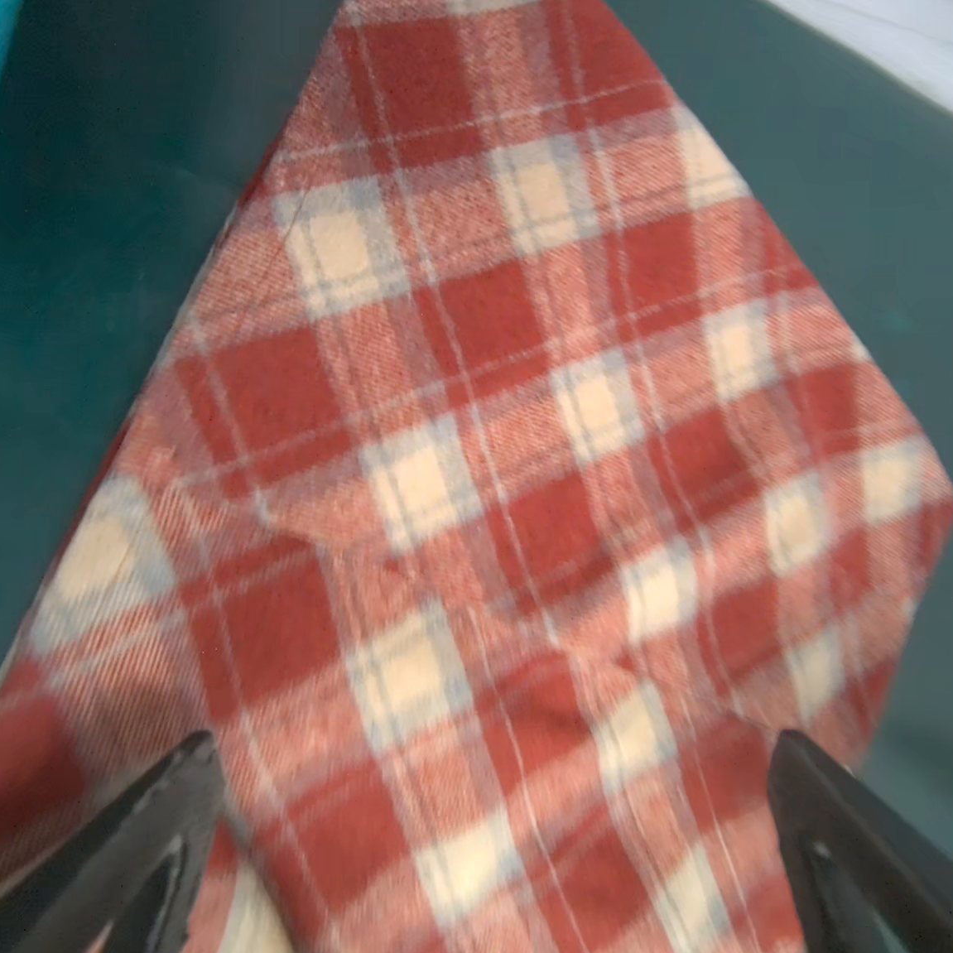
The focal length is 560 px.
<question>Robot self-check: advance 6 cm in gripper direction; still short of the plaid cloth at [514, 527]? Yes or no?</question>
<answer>Yes.</answer>
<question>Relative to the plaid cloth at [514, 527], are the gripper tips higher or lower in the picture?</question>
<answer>Lower.</answer>
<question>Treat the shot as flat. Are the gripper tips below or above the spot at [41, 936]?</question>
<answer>Above.</answer>
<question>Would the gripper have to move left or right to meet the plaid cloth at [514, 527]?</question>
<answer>right</answer>
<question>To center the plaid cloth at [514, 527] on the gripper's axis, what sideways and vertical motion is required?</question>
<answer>Right: 1.0 cm, down: 4.6 cm.</answer>
